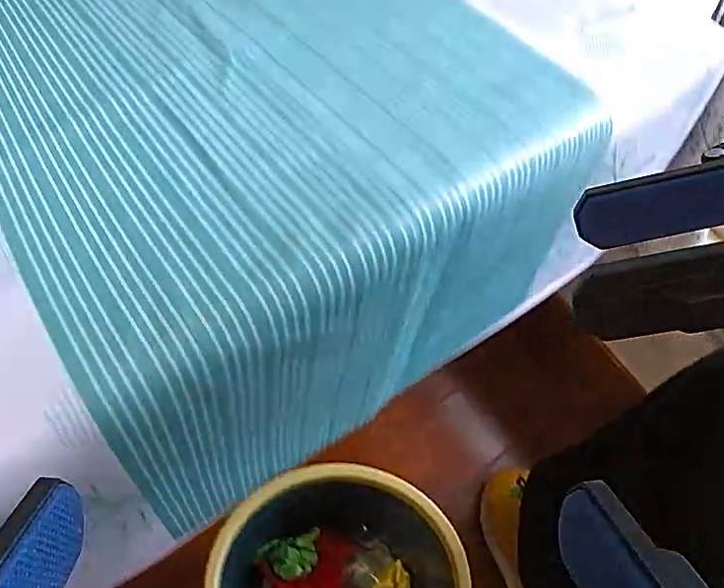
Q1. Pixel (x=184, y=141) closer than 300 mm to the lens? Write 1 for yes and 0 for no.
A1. 1

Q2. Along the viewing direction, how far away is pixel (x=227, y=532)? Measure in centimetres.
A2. 51.4

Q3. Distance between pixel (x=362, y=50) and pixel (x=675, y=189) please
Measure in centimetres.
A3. 13.9

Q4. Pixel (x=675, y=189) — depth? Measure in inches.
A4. 6.1

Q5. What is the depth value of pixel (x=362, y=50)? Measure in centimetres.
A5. 23.7

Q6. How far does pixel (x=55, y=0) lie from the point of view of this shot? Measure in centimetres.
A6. 24.5

